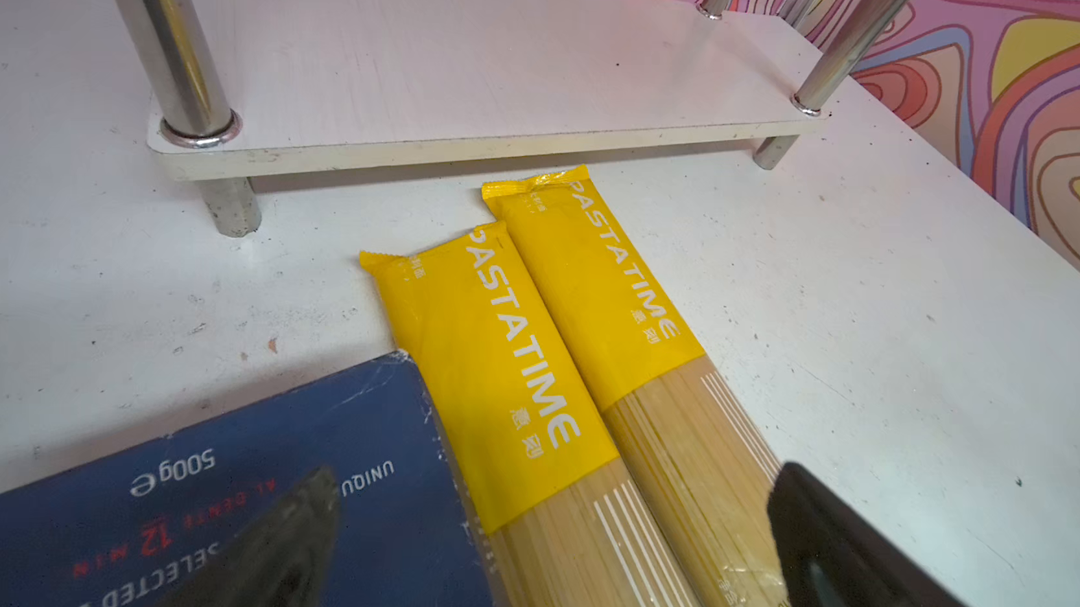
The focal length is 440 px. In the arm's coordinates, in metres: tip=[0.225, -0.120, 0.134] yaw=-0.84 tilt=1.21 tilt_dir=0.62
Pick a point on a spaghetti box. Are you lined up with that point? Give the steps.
Spaghetti box: pixel (61, 556)
Where the gripper would land if lowered vertically: (497, 549)
Error right in the image ≈ -0.110 m
Error up in the image ≈ -0.005 m
Image right, in the arm's axes = (cos(yaw), sin(yaw)) = (cos(-0.84), sin(-0.84)) = (0.667, -0.745)
Image up, in the arm's axes = (-sin(yaw), cos(yaw)) = (0.745, 0.667)
Move = error right · image right + error up · image up = -0.110 · (0.667, -0.745) + (-0.005) · (0.745, 0.667) = (-0.077, 0.079) m
New position = tip + move = (0.225, -0.120) + (-0.077, 0.079) = (0.148, -0.041) m
Distance to move = √((-0.077)² + 0.079²) = 0.110 m
Lined up (within 0.02 m)? 0.110 ≥ 0.02, so no
